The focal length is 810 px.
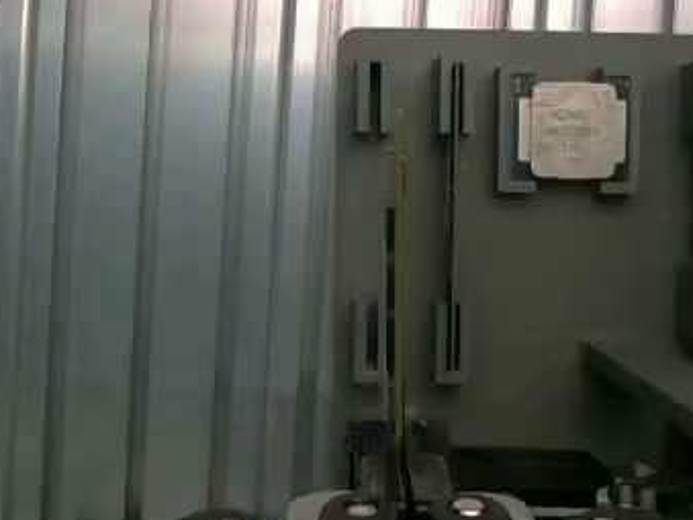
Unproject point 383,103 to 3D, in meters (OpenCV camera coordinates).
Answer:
(0.016, -0.068, 0.345)

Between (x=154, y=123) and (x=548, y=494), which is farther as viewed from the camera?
(x=154, y=123)

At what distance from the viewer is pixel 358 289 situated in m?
0.373

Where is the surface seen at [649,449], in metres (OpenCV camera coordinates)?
(0.142, 0.088, 0.381)

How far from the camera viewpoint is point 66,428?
0.384 metres

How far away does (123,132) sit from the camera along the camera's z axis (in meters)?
0.372

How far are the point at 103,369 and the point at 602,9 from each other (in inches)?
11.36

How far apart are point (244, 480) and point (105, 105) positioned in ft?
0.613

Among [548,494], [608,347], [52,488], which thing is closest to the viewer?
[548,494]

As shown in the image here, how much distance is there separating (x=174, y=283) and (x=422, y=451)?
0.254 m

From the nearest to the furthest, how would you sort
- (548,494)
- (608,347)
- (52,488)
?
(548,494) → (608,347) → (52,488)

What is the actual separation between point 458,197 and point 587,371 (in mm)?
101

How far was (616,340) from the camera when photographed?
373 millimetres

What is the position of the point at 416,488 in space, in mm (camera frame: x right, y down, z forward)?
(11, 35, 126)

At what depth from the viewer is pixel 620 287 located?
1.229ft

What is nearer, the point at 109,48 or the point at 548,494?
the point at 548,494

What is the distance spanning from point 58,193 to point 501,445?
236 millimetres

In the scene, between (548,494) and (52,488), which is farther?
(52,488)

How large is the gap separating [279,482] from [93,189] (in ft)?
0.532

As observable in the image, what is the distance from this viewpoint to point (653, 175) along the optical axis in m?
0.370

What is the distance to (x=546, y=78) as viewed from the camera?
36.4cm

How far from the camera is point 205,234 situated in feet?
1.235

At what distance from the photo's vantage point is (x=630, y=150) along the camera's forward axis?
35.8 centimetres
